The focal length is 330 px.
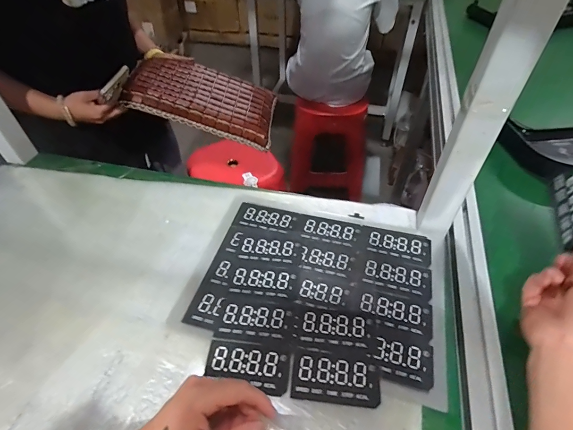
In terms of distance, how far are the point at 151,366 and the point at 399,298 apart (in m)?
0.30

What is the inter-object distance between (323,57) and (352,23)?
150mm

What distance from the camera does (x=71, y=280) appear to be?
0.47 meters

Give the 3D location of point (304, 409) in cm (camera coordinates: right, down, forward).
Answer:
(1.8, 19.7, 33.8)

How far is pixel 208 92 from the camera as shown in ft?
2.55

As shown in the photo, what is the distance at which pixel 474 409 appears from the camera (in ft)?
1.12

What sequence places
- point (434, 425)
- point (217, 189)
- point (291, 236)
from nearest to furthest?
point (434, 425)
point (291, 236)
point (217, 189)

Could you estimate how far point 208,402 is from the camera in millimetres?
289

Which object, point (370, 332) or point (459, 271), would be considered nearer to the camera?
point (370, 332)

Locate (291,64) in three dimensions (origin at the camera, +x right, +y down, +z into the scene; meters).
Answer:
(0.020, -0.614, 1.359)

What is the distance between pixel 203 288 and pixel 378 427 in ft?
0.81

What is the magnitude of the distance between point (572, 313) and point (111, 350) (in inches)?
18.43

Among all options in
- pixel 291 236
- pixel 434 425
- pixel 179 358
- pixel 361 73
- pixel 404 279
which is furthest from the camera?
pixel 361 73

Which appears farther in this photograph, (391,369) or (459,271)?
(459,271)

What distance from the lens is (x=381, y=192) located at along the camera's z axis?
1.73 m

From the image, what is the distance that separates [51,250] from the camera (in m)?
0.52

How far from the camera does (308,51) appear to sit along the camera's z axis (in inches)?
48.71

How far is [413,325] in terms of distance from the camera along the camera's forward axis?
0.39 metres

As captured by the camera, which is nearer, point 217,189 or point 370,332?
point 370,332

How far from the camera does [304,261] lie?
0.46 meters

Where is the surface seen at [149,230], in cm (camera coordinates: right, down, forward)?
(-20.9, 2.4, 51.1)

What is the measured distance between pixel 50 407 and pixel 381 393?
13.33 inches

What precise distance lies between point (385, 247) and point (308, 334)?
16.9 cm
